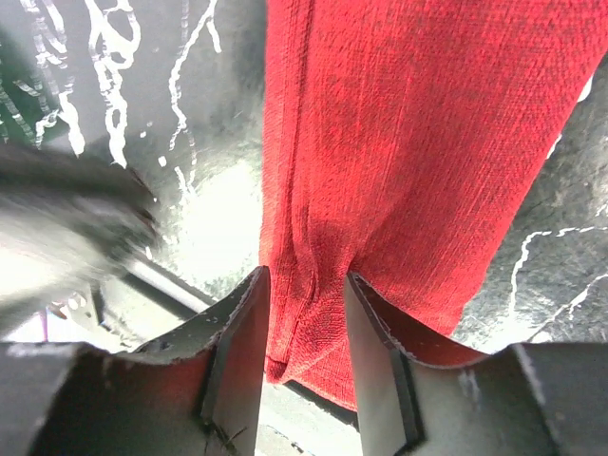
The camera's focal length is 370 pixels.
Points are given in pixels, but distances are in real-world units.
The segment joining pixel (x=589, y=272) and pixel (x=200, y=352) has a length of 12.2 cm.
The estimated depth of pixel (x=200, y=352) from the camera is 6.9 cm.
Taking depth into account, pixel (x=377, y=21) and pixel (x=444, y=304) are 9.9 cm apart.
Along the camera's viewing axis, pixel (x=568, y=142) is 10.3 cm out.
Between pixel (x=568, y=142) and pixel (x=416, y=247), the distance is 5.3 cm.
